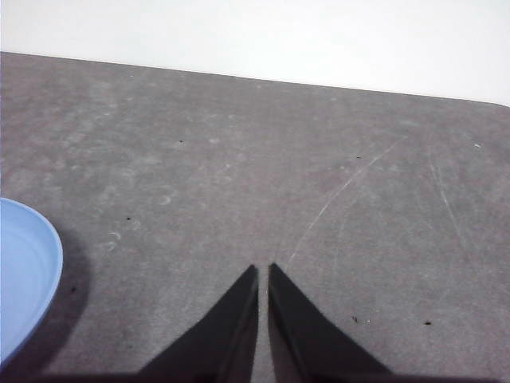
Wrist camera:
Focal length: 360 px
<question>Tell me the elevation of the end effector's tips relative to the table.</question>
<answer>11.5 centimeters</answer>
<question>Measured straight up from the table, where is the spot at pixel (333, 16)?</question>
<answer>12.1 centimeters</answer>
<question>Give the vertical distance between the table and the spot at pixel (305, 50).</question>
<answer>6.2 centimeters</answer>
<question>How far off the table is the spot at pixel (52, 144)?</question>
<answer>0.0 centimeters</answer>
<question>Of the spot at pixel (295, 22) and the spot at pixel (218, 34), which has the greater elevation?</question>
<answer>the spot at pixel (295, 22)</answer>
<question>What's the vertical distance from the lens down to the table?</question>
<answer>20.8 centimeters</answer>
